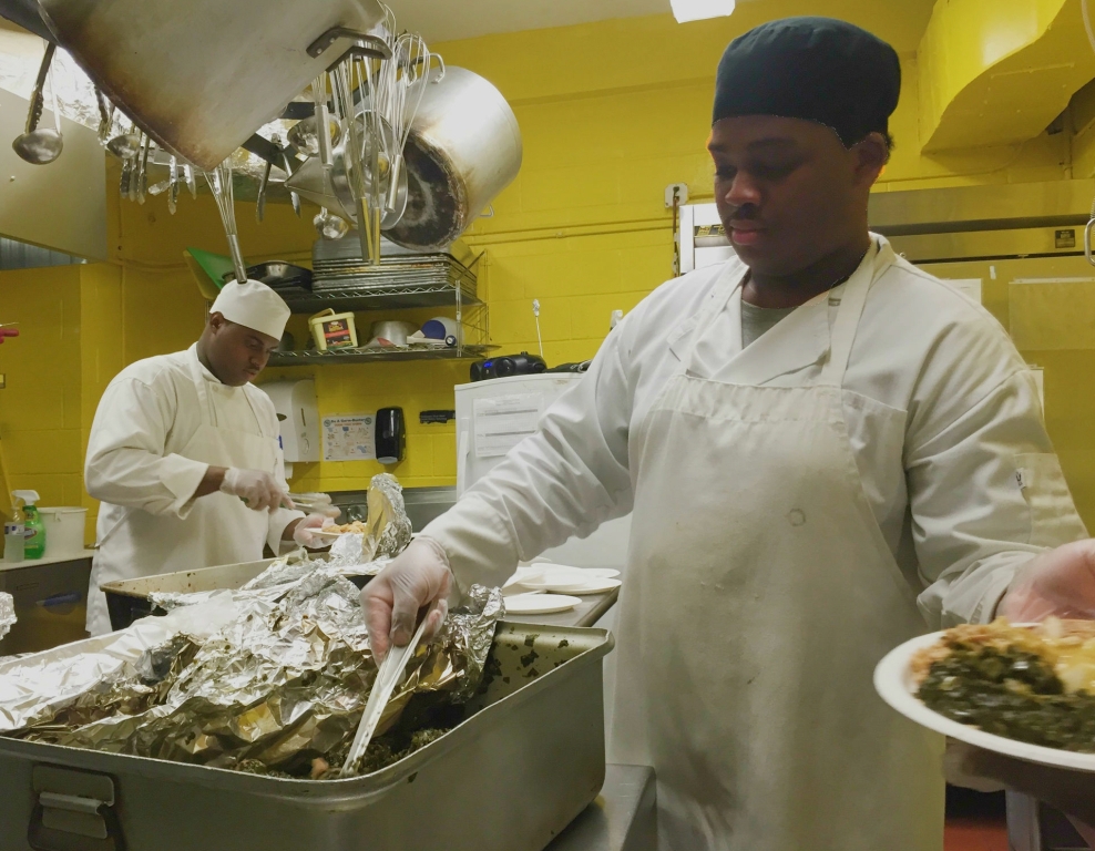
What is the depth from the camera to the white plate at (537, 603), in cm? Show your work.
Edge pixels: (503, 603), (581, 603)
Physical size across the line of sight: about 16.2 cm
Size in pixels = 581 - 503 = 78 px
Focal length: about 760 px
Distance from the camera = focal length * physical size / size in pixels = 760 * 16.2 / 78 = 157.8 cm
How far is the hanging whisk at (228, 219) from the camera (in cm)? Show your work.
Edge pixels: (224, 160), (241, 283)
Physical size across the line of sight: about 20.9 cm
Size in pixels = sqrt((241 - 224)^2 + (283 - 160)^2) = 124 px
Distance from the camera = focal length * physical size / size in pixels = 760 * 20.9 / 124 = 128.1 cm
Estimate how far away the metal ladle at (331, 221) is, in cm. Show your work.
Edge pixels: (314, 216), (345, 235)
Physical size across the line of sight: about 8.4 cm
Size in pixels = sqrt((345 - 314)^2 + (235 - 216)^2) = 36 px
Distance from the camera = focal length * physical size / size in pixels = 760 * 8.4 / 36 = 177.3 cm
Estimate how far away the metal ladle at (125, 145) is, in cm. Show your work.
Edge pixels: (106, 145), (140, 145)
Physical size across the line of sight: about 5.9 cm
Size in pixels = 140 - 106 = 34 px
Distance from the camera = focal length * physical size / size in pixels = 760 * 5.9 / 34 = 131.9 cm
